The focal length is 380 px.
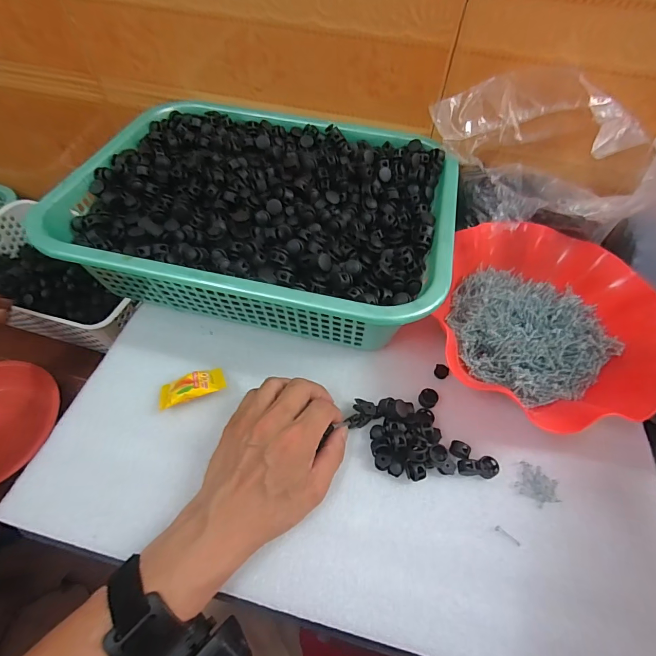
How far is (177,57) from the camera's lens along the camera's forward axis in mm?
473

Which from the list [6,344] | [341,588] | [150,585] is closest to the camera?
[150,585]

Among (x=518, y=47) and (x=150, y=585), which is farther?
(x=518, y=47)

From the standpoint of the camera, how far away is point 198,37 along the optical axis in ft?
1.455

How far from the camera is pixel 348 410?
0.352 meters

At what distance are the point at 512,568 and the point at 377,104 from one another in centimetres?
48.3

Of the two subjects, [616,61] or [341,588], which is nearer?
[341,588]

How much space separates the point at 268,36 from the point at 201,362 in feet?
1.206

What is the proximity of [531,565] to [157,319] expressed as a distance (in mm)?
402

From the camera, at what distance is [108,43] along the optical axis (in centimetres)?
47.2

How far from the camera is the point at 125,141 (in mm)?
441

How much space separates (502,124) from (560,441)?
0.335m

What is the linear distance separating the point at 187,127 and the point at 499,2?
0.355m

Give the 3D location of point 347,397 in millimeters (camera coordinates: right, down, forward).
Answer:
(18, 66, 360)

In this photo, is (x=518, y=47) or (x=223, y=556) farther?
(x=518, y=47)

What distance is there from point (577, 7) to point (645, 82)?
10.6 cm

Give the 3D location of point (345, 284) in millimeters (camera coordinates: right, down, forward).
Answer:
(15, -37, 325)

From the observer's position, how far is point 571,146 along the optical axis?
433mm

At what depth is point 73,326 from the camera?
1.792ft

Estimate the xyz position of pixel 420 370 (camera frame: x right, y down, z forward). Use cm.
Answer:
(9.2, 4.3, 37.7)

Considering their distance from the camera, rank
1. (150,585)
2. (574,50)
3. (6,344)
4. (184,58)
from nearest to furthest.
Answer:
(150,585) < (574,50) < (184,58) < (6,344)

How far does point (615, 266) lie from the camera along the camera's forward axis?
39.1 centimetres

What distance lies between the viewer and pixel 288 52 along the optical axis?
43.0 centimetres
